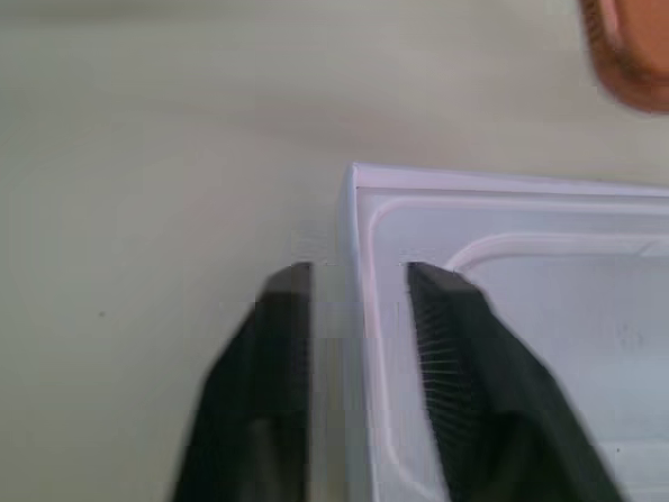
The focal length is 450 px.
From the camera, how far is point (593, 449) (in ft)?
0.20

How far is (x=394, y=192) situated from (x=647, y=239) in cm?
8.4

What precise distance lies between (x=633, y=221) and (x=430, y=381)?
0.350 ft

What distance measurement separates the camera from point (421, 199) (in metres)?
0.13

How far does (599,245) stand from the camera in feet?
0.46

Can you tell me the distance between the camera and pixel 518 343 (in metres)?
0.07

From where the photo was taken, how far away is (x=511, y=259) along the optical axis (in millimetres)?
134

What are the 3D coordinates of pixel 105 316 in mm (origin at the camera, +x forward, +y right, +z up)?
(108, -57, -16)

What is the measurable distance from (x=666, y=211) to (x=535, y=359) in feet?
0.38

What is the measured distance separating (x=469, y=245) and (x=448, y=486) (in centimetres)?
7.4

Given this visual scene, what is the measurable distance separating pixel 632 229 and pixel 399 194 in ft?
0.25

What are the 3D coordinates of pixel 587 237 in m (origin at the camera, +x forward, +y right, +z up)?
(0.141, 0.079, 0.004)

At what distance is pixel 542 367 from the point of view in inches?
2.63

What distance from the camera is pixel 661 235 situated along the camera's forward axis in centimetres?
14.4

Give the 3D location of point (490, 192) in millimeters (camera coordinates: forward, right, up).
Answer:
(140, 49, 18)

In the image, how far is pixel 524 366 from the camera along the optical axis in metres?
0.07

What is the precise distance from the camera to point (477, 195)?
0.14 meters
